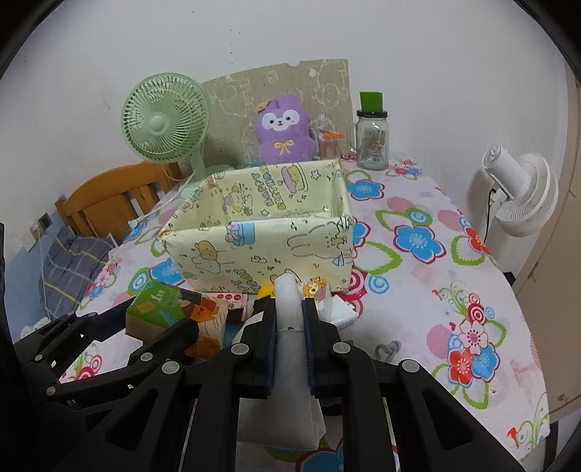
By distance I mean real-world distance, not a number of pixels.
Give me the direct distance from point [447, 140] to point [451, 228].
Answer: 430 mm
Between point [185, 170] and point [327, 225], which is further from where the shot was taken?
Answer: point [185, 170]
Check: point [291, 211] nearer than 600 mm to camera?
Answer: yes
